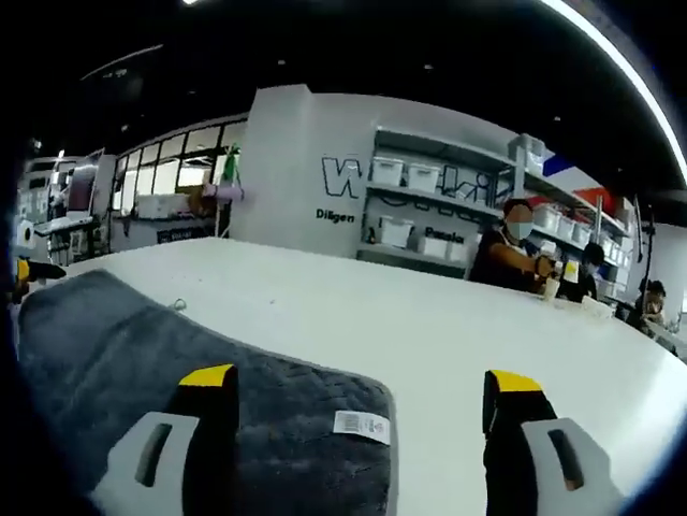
[request] How far does the surface at (186, 327) lie from the point of view of this shot? Measure in feet.
[reply] 0.8 feet.
[request] Estimate the extra distance from the camera to the surface at (521, 140) compared with the surface at (347, 373). Measure in feet.
[reply] 4.8 feet.
[request] camera to the surface at (382, 352) distance pls
Measure in feet.
[reply] 1.0 feet.
[request] Work out how far the surface at (522, 173) is from the camera's viewpoint. Measure in feet.
[reply] 5.5 feet.
[request] farther from camera: the surface at (449, 263) or the surface at (208, 135)?
[reply] The surface at (208, 135).
[request] what's the real distance the surface at (522, 173) to the surface at (208, 135)
Measure in feet.
[reply] 15.8 feet.
